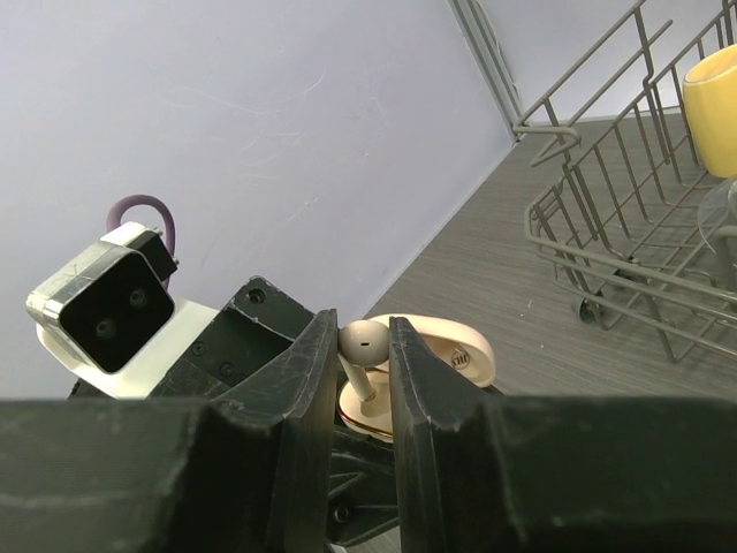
* **depth separation the spot at (x=122, y=317) to the spot at (x=502, y=267):** 41.3 cm
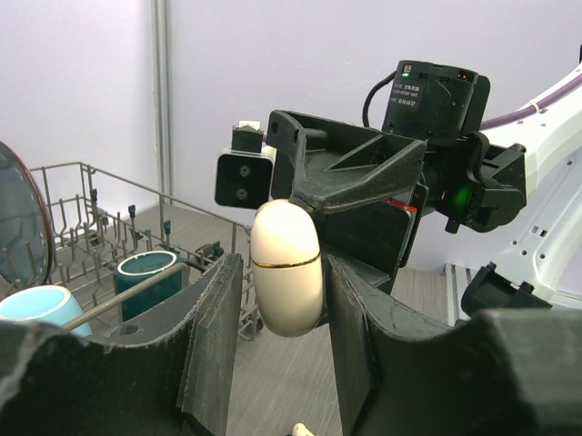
* **depth separation the spot at (x=413, y=113) to the spot at (x=284, y=21):** 45.3 cm
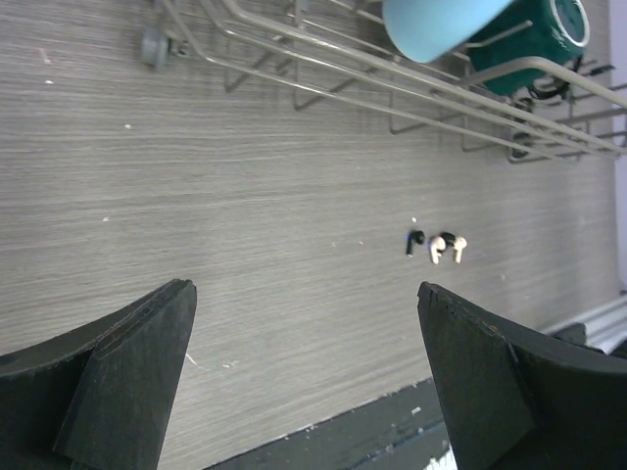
* **depth separation the spot at (x=504, y=406) to the spot at (x=279, y=247):** 27.4 cm
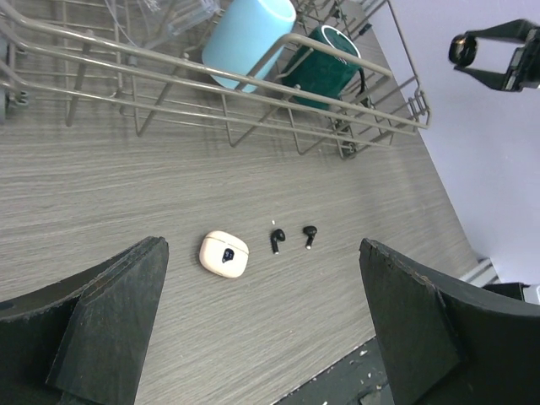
* **depth separation the spot at (x=13, y=51) to the spot at (x=331, y=390):** 10.5 cm
